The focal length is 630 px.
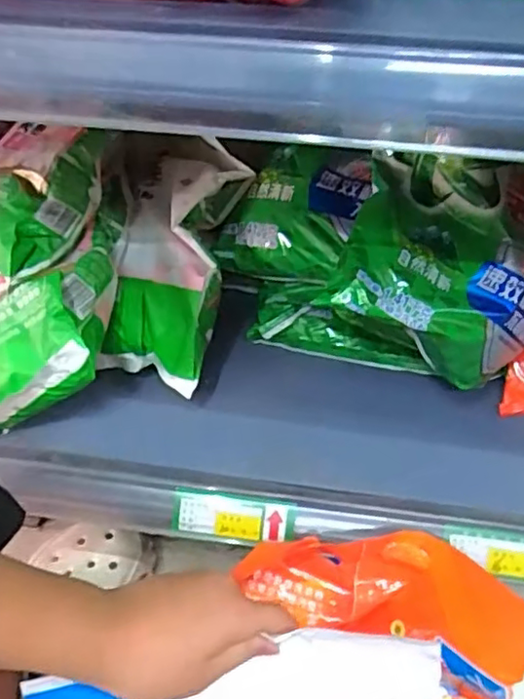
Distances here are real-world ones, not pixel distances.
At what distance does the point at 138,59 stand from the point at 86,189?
253 mm

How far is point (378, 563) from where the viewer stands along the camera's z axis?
0.479 meters

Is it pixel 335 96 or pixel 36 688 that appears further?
pixel 36 688

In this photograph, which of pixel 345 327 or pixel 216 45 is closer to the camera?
pixel 216 45

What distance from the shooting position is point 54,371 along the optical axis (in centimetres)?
51.1

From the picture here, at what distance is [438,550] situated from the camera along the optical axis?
18.31 inches

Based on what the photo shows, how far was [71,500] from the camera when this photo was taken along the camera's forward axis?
54.2 cm

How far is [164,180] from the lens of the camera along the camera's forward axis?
0.591 meters

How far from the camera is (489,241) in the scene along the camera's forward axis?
45.7cm

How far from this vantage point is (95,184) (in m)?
0.535

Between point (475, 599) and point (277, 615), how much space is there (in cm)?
13.9

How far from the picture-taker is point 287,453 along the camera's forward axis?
548 millimetres

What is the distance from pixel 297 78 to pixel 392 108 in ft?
0.149

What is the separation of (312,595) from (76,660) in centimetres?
18.8

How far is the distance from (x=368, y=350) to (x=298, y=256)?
4.67 inches

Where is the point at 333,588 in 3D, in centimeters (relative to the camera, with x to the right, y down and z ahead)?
(5.5, 18.0, 49.1)

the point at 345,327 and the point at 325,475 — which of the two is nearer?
the point at 325,475

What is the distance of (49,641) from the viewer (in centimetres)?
35.9

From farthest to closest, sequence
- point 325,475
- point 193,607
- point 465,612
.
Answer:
point 325,475 > point 465,612 > point 193,607

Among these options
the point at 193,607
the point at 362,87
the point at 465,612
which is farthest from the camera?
the point at 465,612

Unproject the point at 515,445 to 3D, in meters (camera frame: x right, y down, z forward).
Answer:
(0.216, 0.081, 0.530)

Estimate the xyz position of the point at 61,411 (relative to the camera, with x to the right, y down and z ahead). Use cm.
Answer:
(-17.6, 5.4, 58.3)

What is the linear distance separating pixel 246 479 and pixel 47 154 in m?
0.311
